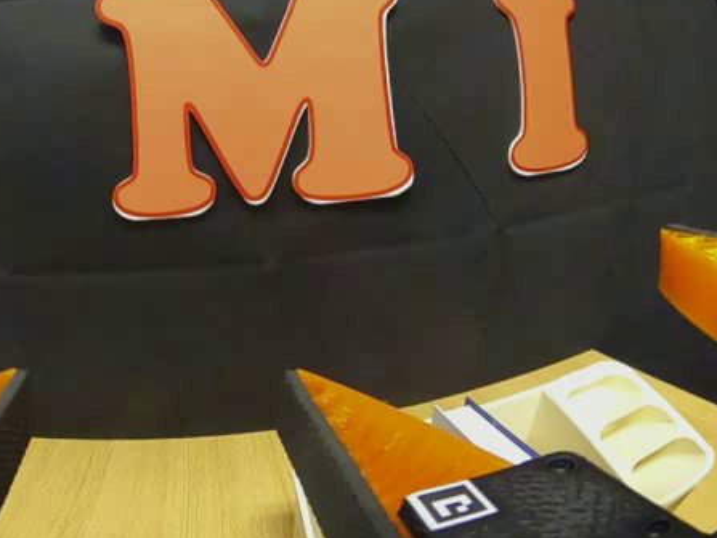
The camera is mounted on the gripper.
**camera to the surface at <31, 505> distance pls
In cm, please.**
Around 51.9 centimetres

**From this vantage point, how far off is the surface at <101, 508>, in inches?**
Around 21.5 inches

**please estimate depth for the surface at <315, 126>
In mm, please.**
Around 620 millimetres

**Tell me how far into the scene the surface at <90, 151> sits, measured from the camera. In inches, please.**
Around 21.5 inches

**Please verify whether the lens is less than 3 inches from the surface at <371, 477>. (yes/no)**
No

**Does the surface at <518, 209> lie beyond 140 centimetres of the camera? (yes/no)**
No

